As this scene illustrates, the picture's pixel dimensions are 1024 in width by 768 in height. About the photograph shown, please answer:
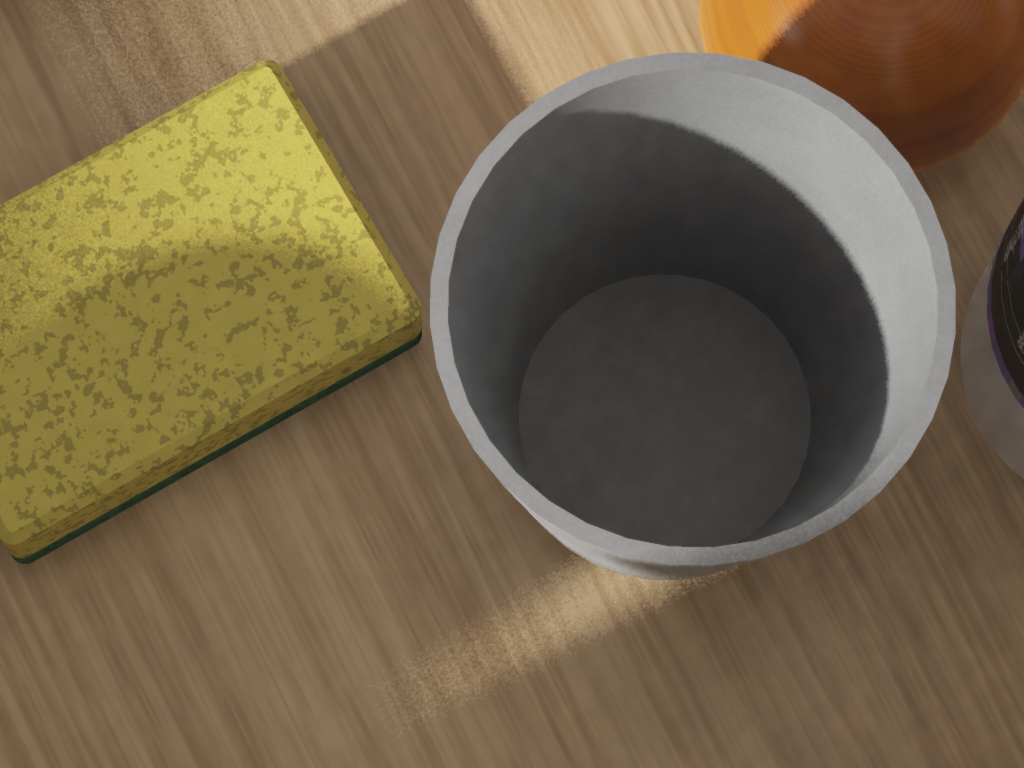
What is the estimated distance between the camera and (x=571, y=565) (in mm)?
753

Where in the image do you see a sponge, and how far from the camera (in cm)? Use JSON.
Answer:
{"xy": [180, 305], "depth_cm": 73.7}

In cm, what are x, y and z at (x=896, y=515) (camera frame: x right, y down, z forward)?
(7.2, 2.5, 75.6)

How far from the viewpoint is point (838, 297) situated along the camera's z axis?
72.2 cm

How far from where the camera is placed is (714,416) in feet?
2.478

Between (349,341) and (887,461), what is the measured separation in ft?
0.396

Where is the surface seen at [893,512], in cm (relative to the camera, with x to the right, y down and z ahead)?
(7.2, 2.4, 75.6)

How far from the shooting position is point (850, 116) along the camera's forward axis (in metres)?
0.671

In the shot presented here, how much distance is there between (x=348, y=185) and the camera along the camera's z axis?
0.744 m

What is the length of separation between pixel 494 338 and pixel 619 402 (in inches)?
1.82

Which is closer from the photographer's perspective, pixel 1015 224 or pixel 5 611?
pixel 1015 224

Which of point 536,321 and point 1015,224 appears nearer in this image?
point 1015,224

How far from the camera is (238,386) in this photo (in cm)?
73.4

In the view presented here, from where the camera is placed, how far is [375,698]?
748 mm

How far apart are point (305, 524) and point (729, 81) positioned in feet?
0.437

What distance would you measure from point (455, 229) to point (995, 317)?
10.7cm

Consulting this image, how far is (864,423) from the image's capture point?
705 millimetres
